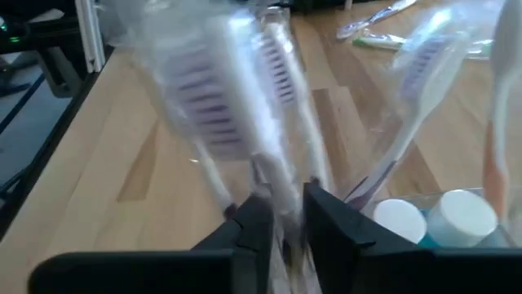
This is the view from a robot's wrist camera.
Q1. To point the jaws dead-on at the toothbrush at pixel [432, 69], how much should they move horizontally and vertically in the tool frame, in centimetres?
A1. Shift 5.7 centimetres right and 4.8 centimetres up.

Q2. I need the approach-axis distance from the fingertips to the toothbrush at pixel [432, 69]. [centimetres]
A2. Roughly 1.5 centimetres ahead of the tips.

